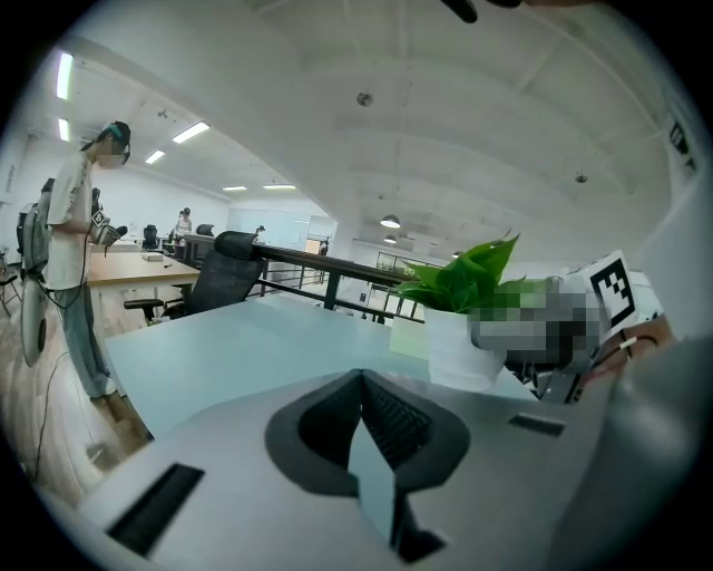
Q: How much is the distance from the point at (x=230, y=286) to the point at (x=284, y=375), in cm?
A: approx. 75.0 cm
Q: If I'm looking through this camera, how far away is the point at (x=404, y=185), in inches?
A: approx. 168.1 in
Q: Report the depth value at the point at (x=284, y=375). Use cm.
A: approx. 33.5 cm
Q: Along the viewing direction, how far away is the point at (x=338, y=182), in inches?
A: approx. 151.5 in
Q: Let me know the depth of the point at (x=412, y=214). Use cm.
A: approx. 578.0 cm
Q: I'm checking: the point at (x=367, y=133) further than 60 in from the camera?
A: yes
